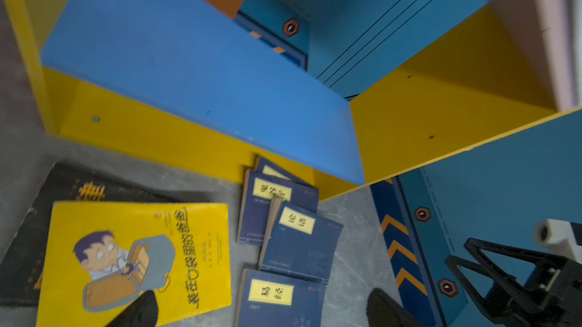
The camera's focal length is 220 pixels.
Approach-axis distance from fingertips to the yellow book at pixel (121, 250), please. Answer in mm.
142

Is the yellow book at pixel (121, 250) left or right of the robot hand?
left

If we only count the gripper's forward direction, how far is the black book at pixel (70, 184) from the fingertips? Answer in mm.
176

Estimate how much forward motion is left before the fingertips draw even with the cartoon man. Answer in mm.
130

